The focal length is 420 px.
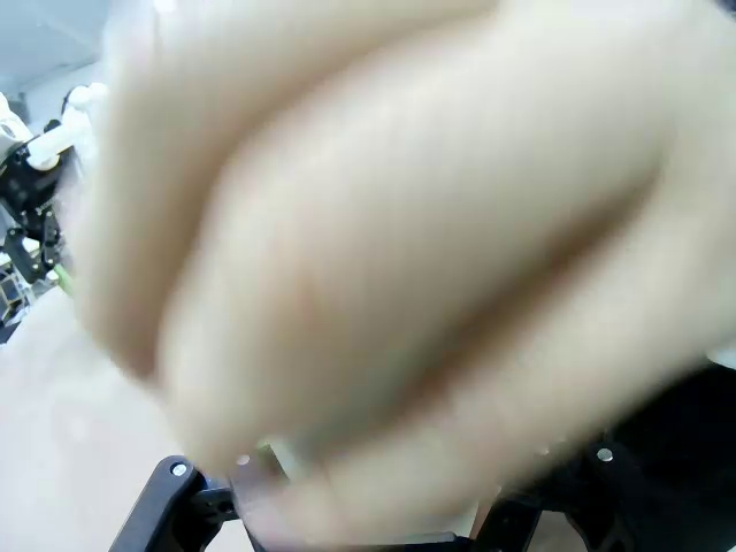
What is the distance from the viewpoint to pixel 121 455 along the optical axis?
27.7 cm

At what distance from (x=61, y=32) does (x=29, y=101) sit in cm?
188.2

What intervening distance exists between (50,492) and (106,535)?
3.48 inches

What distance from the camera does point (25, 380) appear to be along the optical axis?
400 millimetres

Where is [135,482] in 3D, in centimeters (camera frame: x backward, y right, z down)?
(-25.0, -17.1, 14.5)

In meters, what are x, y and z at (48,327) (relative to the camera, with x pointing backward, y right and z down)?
(-0.536, -0.517, 0.068)

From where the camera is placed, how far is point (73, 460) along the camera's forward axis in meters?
0.274

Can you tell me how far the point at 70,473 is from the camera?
0.260m

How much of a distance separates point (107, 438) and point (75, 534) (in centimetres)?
10.2

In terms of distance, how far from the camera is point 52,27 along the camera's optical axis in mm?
2741

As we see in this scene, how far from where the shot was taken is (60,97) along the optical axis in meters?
4.289

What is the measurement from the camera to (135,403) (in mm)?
337

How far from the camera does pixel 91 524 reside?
8.42 inches

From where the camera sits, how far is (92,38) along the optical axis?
3.609 meters

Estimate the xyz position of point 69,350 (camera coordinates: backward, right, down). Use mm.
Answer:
(-454, -398, 87)
